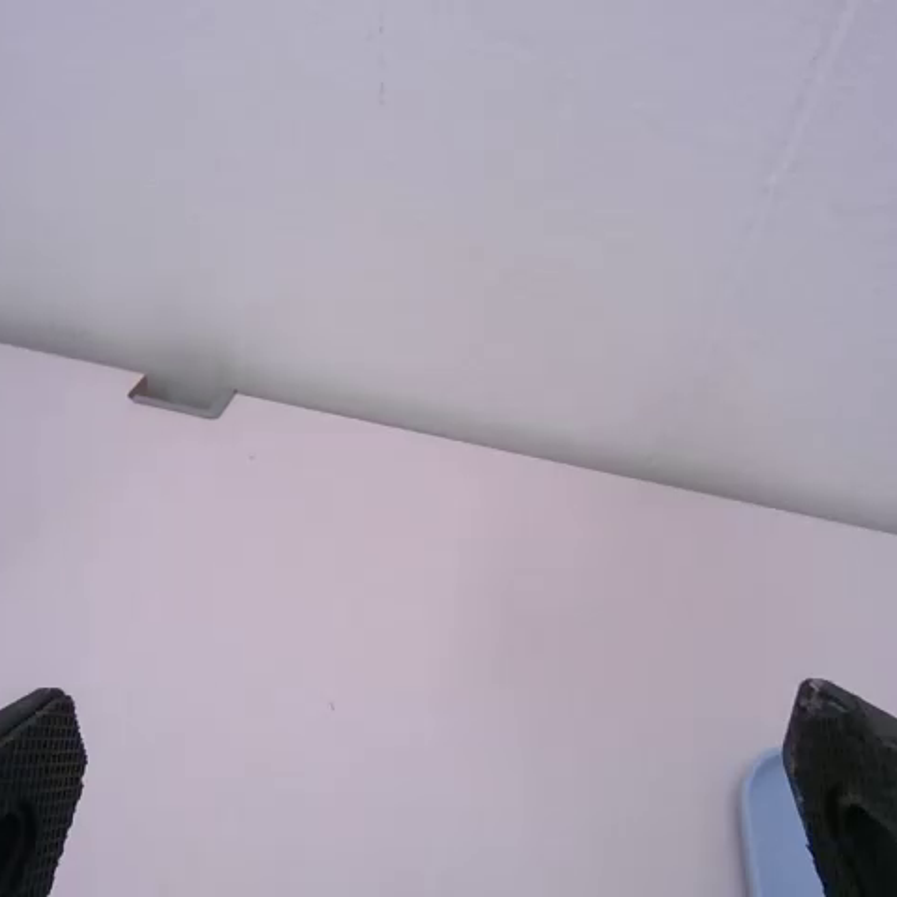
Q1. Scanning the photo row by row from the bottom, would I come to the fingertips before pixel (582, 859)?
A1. no

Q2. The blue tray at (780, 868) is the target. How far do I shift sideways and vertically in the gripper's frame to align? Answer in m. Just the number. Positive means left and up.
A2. [-0.145, -0.211]

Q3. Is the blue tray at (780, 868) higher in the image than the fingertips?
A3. no

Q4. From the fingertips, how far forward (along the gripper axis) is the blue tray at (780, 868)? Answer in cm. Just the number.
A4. 12.6

